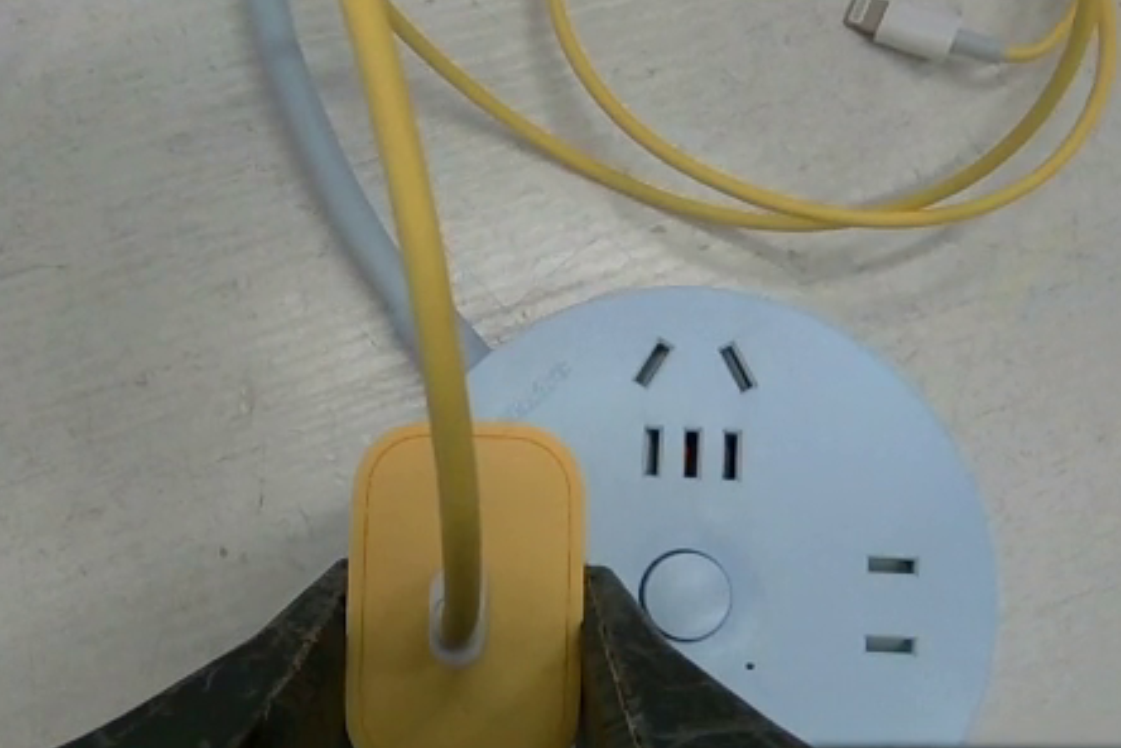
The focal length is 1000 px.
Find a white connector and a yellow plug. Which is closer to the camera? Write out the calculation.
White connector: pixel (920, 31), depth: about 19.1 cm
Yellow plug: pixel (438, 721), depth: about 11.5 cm
Compare the depths: 11.5 < 19.1
Closer: yellow plug
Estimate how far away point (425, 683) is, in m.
0.116
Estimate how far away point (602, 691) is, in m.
0.097
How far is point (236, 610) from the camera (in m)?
0.182
